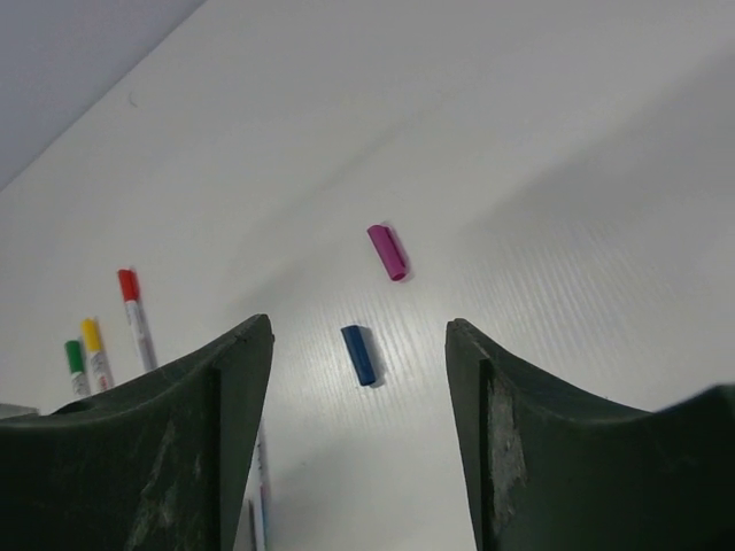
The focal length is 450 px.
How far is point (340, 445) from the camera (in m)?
0.289
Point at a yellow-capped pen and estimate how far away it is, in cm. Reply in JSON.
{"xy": [90, 333], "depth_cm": 45.4}
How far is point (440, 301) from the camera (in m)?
0.280
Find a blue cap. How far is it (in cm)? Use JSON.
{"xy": [353, 335], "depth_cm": 29.5}
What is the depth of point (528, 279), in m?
0.257
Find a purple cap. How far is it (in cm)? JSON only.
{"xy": [381, 234], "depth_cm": 30.5}
